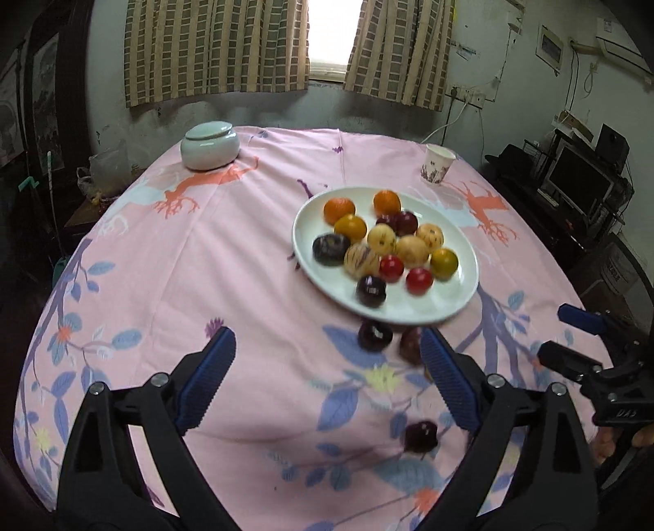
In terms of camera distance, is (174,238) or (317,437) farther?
(174,238)

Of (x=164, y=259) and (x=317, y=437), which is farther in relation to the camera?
(x=164, y=259)

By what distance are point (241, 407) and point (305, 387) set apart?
6.1cm

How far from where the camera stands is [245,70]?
29.38 inches

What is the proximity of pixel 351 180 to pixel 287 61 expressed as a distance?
2.397ft

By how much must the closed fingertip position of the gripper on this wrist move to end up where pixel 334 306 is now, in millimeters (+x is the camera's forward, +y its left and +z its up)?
(142, -9, -18)

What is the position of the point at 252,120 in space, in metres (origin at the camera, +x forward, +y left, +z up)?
(1.038, 0.356, 0.665)

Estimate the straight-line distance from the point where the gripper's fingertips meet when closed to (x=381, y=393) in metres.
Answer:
0.126

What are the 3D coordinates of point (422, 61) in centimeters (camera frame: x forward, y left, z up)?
(76.0, -40.6, 83.5)

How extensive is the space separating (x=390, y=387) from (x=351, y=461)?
3.21 inches

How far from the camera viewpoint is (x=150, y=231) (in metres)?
0.319

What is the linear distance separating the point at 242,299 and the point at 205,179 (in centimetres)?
31.2

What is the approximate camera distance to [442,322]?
27.1 centimetres

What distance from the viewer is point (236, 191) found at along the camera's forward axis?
0.414m

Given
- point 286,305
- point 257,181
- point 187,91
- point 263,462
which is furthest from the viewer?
point 187,91

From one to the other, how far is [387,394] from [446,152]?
0.522 metres

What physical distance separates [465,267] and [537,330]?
15.7 cm

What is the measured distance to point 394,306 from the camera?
273mm

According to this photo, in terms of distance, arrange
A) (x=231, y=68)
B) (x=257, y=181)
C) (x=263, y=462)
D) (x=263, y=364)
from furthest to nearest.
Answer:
(x=231, y=68) → (x=257, y=181) → (x=263, y=364) → (x=263, y=462)

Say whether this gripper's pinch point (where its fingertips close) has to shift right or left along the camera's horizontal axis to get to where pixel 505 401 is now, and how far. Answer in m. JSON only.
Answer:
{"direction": "right", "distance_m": 0.057}

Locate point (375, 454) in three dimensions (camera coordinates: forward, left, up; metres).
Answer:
(0.161, -0.041, -0.165)

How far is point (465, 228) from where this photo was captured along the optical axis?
0.411 m

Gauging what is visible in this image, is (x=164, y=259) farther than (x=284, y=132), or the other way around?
(x=284, y=132)

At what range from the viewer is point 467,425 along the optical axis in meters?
0.060

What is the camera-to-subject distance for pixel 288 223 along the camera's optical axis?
365 mm

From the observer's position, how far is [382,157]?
23.29 inches

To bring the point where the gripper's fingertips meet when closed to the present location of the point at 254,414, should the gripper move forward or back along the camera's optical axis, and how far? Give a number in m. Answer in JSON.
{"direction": "forward", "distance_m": 0.048}
